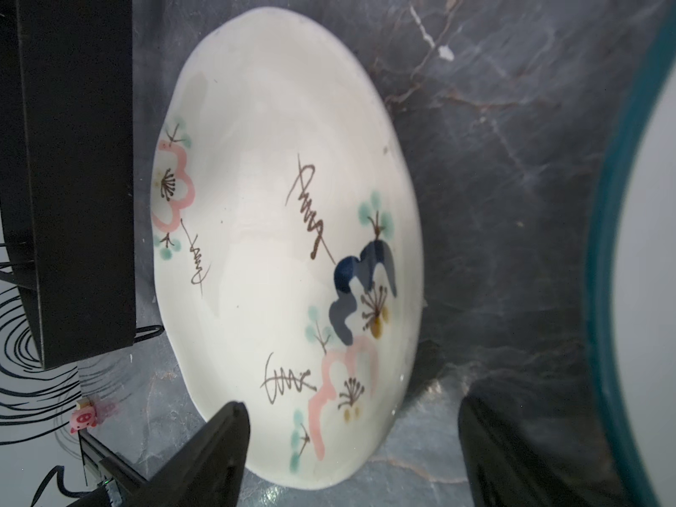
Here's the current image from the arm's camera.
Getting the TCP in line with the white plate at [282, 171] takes 3 cm left and 6 cm up.
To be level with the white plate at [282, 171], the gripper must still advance 7 cm.
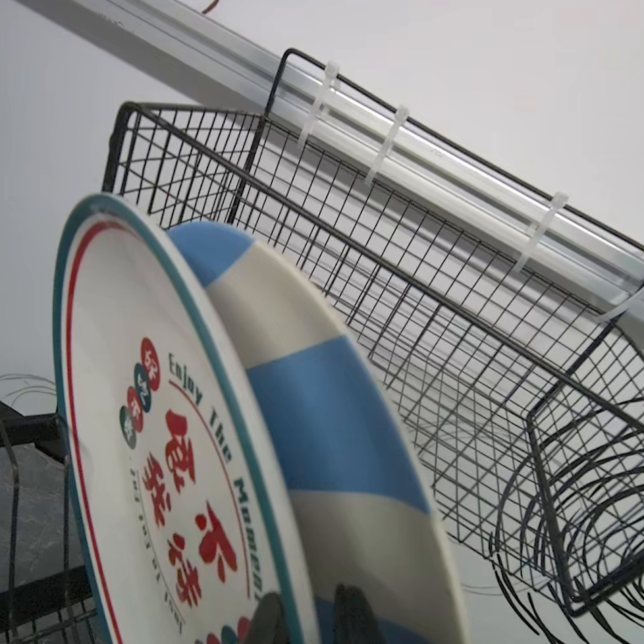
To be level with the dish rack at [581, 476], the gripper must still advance 23 cm.
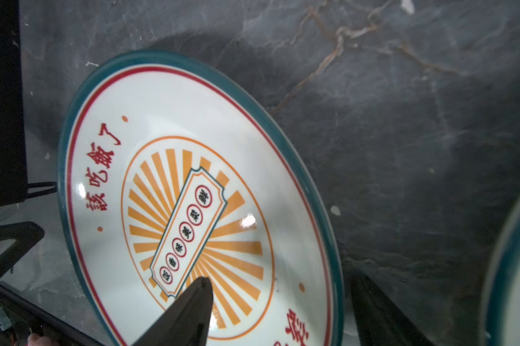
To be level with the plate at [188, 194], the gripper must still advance 4 cm.
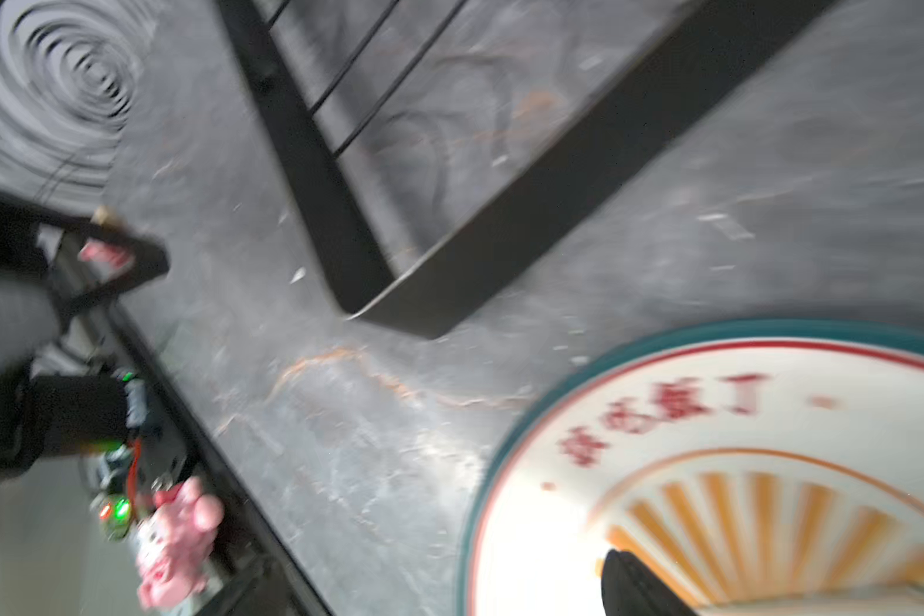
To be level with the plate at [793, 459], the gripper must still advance 3 cm.
